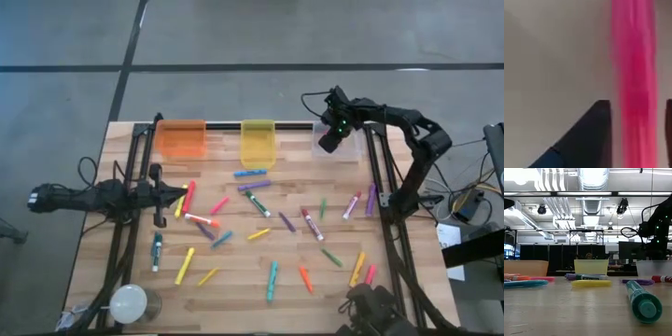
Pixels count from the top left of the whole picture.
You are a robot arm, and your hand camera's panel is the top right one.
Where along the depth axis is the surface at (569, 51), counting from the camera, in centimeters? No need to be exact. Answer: 12 centimeters.
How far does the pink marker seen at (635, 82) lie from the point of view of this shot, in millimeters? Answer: 121 millimeters.
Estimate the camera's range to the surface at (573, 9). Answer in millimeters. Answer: 119 millimeters.
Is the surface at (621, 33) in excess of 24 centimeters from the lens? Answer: No.
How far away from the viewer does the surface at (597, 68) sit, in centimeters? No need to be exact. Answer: 12 centimeters.
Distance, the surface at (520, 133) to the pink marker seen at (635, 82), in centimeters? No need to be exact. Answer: 4 centimeters.
